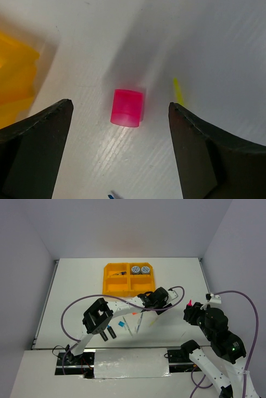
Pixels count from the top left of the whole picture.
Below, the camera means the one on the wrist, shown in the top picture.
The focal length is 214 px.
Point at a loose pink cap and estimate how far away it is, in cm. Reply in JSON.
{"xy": [126, 108], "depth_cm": 18.7}
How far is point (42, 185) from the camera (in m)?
0.104
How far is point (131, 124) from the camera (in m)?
0.189
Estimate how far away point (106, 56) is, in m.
0.200
